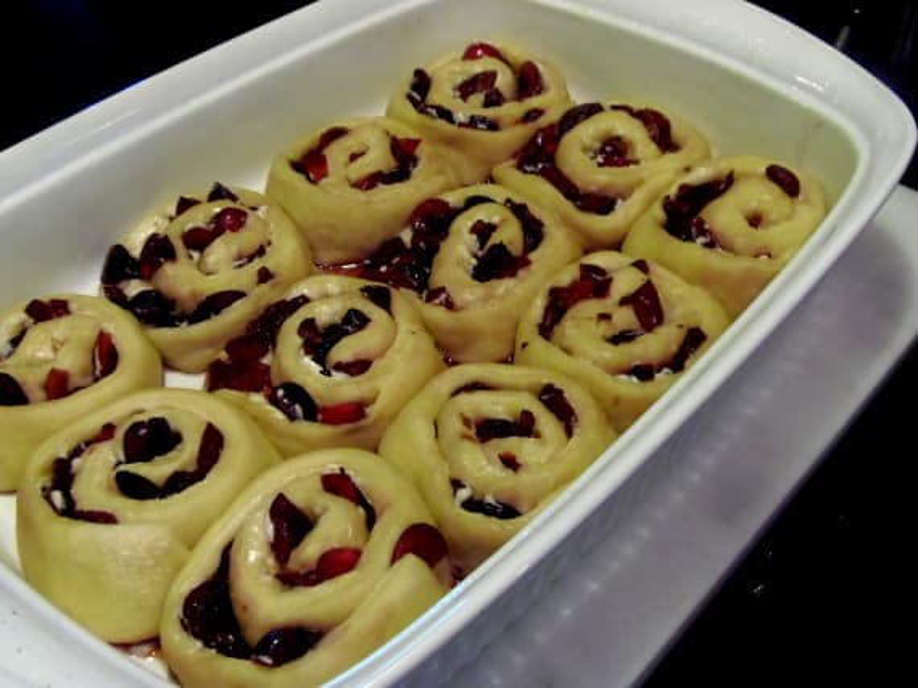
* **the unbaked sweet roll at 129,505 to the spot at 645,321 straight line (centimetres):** 17
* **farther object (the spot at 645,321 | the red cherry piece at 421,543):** spot at 645,321
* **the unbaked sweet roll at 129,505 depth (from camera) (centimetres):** 43
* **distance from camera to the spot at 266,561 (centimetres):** 42
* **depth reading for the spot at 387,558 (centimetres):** 41
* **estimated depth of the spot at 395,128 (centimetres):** 55
